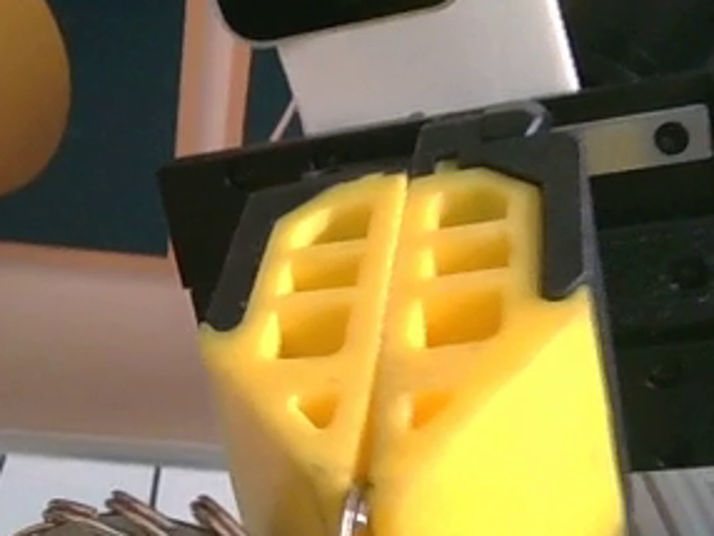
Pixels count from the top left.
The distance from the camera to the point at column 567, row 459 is 11.4 centimetres.
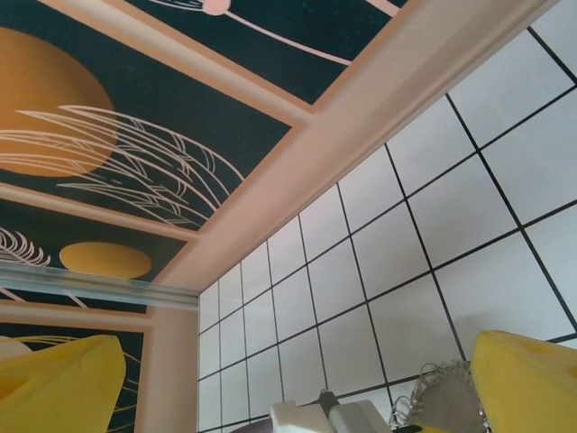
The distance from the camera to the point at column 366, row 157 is 52.9 centimetres.
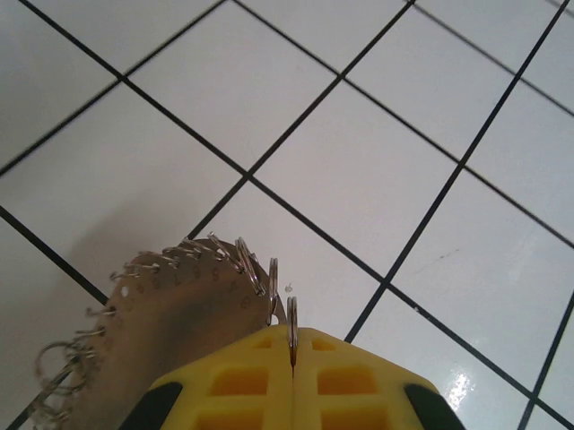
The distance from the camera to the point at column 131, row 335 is 17.2 centimetres.
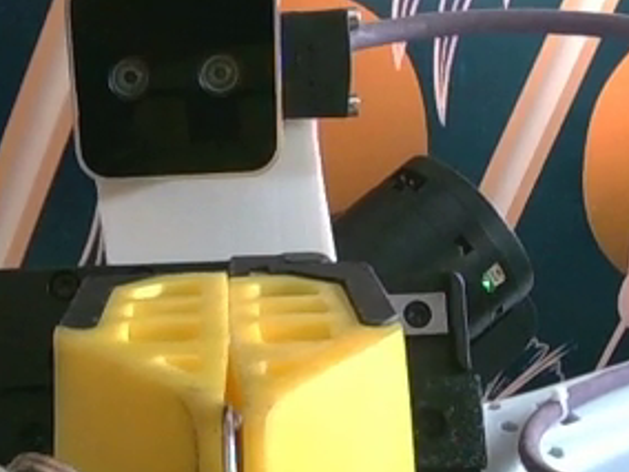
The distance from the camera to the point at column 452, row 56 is 66.6 centimetres.
